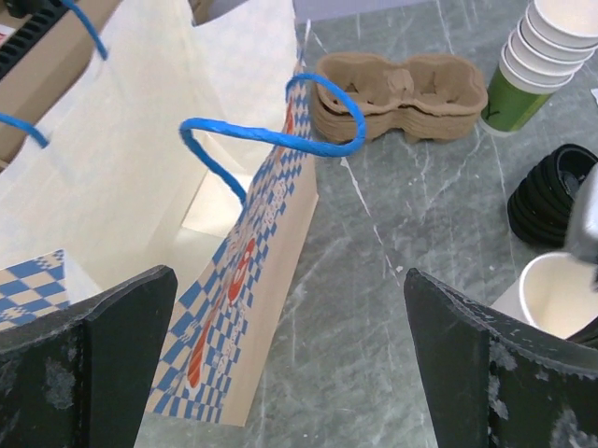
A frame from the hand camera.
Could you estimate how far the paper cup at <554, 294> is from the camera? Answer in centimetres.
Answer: 34.2
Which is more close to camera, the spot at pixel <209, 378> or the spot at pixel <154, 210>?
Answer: spot at pixel <209, 378>
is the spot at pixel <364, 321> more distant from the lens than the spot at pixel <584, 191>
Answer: Yes.
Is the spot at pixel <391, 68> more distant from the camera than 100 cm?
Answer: No.
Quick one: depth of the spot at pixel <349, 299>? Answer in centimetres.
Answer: 46.0
